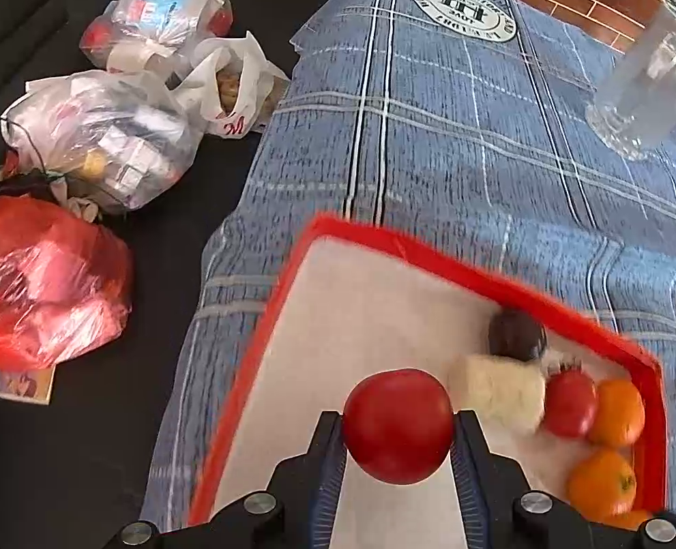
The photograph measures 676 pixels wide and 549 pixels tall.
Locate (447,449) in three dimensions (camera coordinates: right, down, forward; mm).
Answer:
(29, 47, 104)

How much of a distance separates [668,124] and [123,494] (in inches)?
27.52

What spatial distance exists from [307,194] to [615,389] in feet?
0.612

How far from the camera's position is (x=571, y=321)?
0.585 ft

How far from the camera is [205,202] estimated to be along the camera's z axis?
1.976ft

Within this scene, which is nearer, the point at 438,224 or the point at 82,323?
the point at 438,224

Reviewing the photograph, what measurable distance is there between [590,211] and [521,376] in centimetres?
17.4

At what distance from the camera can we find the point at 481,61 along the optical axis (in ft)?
1.075

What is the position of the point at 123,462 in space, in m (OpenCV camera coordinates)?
(-0.268, 0.216, 0.426)

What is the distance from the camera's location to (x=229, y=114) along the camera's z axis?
2.080 ft

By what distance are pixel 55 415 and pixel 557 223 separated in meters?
0.573

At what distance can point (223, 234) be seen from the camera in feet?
0.707

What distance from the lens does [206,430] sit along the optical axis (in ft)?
0.500

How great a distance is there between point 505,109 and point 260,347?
0.273m

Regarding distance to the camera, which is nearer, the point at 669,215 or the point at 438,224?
the point at 438,224

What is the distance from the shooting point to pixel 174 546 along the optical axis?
6.8cm

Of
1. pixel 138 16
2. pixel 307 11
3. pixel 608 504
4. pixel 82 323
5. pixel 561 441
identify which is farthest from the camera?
pixel 307 11

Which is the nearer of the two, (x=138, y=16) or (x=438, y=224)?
(x=438, y=224)

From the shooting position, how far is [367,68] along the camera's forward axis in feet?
0.947

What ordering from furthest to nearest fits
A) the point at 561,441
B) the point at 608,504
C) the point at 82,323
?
the point at 82,323 > the point at 561,441 > the point at 608,504

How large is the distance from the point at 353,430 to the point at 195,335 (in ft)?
0.327

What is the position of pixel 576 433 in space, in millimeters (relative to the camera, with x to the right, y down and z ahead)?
(105, 70, 156)

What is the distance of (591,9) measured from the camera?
2.422 feet
